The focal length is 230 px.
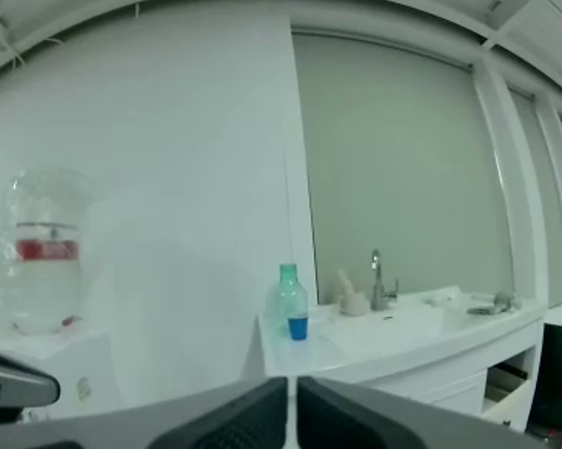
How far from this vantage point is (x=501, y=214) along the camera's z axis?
1.280 metres

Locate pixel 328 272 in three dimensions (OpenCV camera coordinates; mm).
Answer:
(228, 228, 1073)

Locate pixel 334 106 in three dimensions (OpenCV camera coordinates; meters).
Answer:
(0.297, -0.671, 1.254)

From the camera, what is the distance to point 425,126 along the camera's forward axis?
1319mm

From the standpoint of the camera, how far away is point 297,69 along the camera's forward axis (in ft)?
4.193

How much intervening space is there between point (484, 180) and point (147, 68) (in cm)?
217.6

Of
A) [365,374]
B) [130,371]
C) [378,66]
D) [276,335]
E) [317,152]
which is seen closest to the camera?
[365,374]

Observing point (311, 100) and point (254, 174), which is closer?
point (254, 174)

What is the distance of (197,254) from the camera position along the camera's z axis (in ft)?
3.036

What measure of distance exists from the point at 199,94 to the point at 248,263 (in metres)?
0.849

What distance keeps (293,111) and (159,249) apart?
2.846 feet

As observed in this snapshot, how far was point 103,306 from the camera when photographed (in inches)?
33.45

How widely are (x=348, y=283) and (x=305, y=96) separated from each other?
3.379ft

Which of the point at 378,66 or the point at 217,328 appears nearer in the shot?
the point at 217,328

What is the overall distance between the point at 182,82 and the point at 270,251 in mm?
955

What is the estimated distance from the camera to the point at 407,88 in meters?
1.368

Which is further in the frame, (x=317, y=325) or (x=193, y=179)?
(x=193, y=179)

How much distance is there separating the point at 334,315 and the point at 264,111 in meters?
0.965

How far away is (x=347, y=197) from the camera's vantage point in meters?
1.154

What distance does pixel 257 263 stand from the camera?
0.933 meters

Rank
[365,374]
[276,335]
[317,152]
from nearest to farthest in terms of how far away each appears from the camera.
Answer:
[365,374] < [276,335] < [317,152]

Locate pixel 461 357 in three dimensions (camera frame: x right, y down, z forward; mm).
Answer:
(477, 333, 450)

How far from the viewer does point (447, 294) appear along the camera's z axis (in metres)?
0.944
